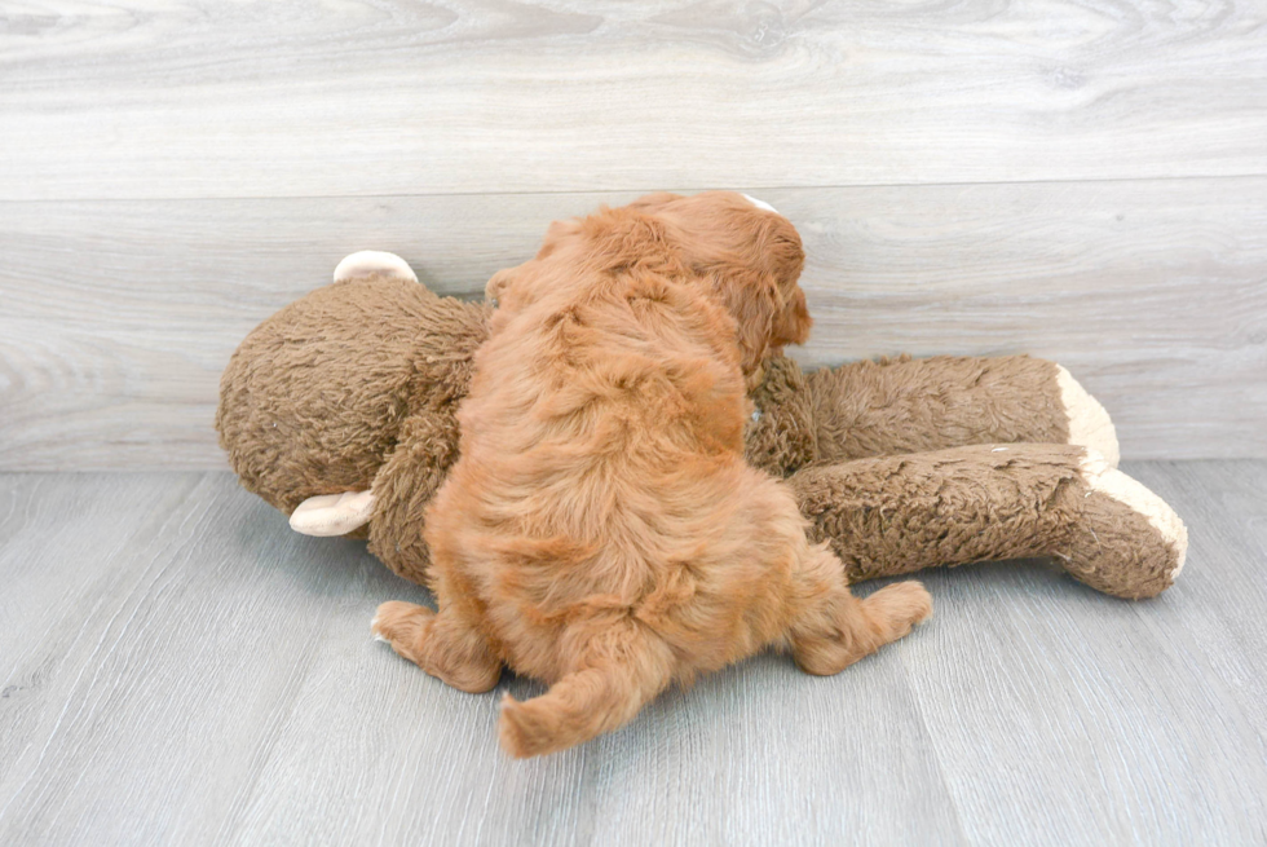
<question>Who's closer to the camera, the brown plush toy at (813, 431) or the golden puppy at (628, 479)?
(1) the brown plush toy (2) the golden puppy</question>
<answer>2</answer>
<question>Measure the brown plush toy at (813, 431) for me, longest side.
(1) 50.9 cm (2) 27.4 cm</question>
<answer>1</answer>
